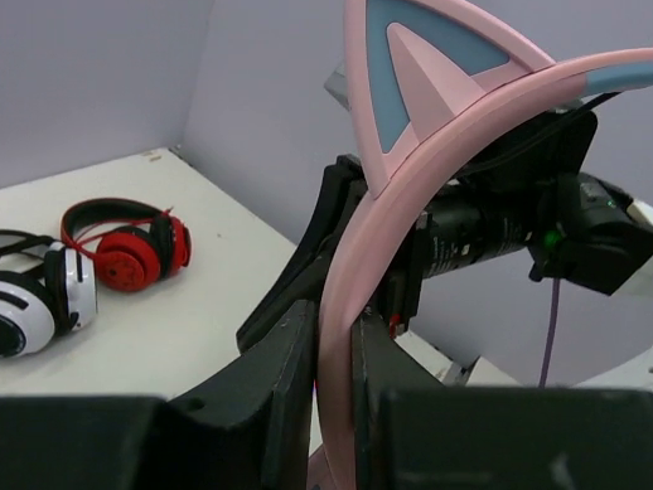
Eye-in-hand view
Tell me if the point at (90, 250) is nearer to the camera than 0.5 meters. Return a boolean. false
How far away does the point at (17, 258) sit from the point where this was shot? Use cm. Depth: 65.3 centimeters.
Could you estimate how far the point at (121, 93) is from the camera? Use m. 0.844 meters, roughly.
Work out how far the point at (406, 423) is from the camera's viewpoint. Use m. About 0.033 meters from the camera.
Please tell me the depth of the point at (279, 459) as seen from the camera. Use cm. Its depth is about 7.5 centimeters.
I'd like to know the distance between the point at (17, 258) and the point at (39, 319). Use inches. They're about 6.5 inches apart.
